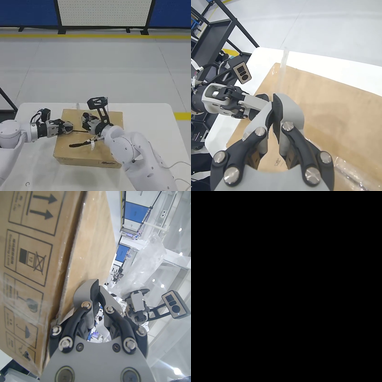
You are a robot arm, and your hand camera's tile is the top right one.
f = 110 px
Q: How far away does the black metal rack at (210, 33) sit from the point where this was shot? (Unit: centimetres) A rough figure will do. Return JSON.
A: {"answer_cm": 67}
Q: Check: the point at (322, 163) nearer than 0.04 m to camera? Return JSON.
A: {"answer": false}
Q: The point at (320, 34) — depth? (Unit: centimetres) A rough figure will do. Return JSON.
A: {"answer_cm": 120}
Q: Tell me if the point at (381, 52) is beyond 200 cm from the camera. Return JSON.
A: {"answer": false}
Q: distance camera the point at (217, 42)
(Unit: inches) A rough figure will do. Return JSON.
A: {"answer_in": 22}
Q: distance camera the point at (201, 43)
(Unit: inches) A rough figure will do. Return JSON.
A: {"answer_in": 26}
